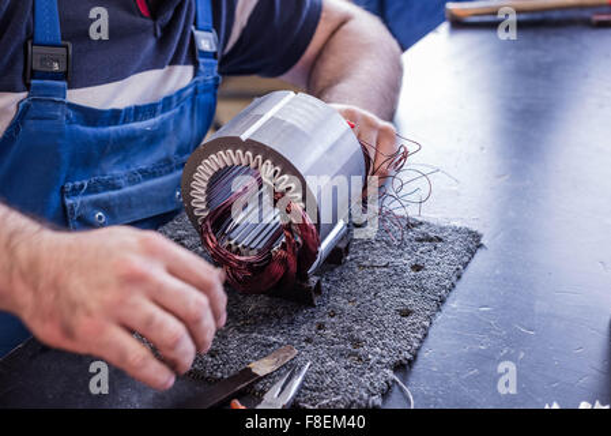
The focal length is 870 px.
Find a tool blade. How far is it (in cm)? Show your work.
Location: (241, 379)
Endpoints: (187, 408), (294, 349)
Size in the image = √((294 - 187)² + (408 - 349)²) = 122 px
True size ≈ 9.8 cm
Distance from the camera = focal length × true size / size in the image = 870 × 9.8 / 122 = 69.9 cm
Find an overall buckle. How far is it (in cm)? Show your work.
Location: (48, 59)
Endpoints: (26, 61), (71, 57)
Size in the image = √((71 - 26)² + (61 - 57)²) = 45 px
True size ≈ 4.5 cm
Distance from the camera = focal length × true size / size in the image = 870 × 4.5 / 45 = 87.0 cm
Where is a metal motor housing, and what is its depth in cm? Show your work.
Location: (289, 153)
Endpoints: (197, 149), (364, 164)
Size in the image = √((364 - 197)² + (164 - 149)²) = 168 px
True size ≈ 14.8 cm
Distance from the camera = focal length × true size / size in the image = 870 × 14.8 / 168 = 76.6 cm
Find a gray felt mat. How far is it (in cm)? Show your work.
Location: (346, 314)
Endpoints: (191, 374), (479, 245)
Size in the image = √((479 - 191)² + (374 - 245)²) = 316 px
True size ≈ 28.1 cm
Distance from the camera = focal length × true size / size in the image = 870 × 28.1 / 316 = 77.4 cm
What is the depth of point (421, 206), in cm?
95.2
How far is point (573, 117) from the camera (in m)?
1.122
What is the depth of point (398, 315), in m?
0.773
